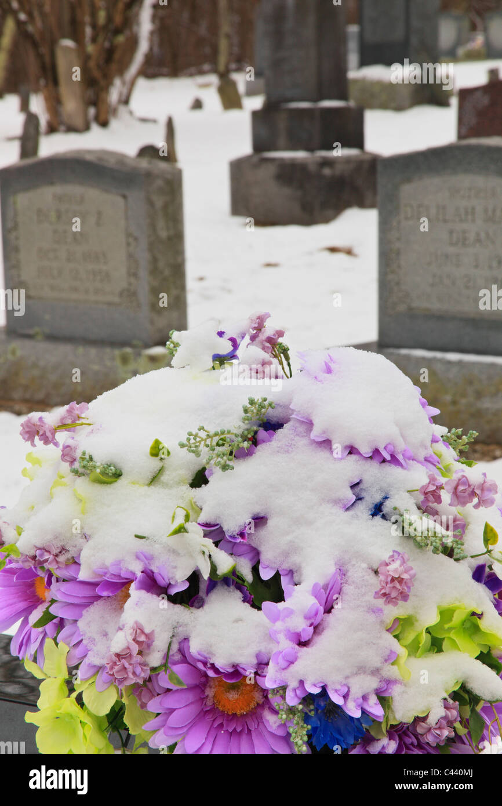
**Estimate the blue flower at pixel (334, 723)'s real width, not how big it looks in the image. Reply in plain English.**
4.6 centimetres, roughly.

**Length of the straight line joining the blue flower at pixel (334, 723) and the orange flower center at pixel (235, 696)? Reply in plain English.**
About 8.5 centimetres.

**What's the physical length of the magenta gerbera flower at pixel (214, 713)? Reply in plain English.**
Around 10.9 centimetres long.

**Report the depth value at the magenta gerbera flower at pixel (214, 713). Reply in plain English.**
About 117.1 centimetres from the camera.

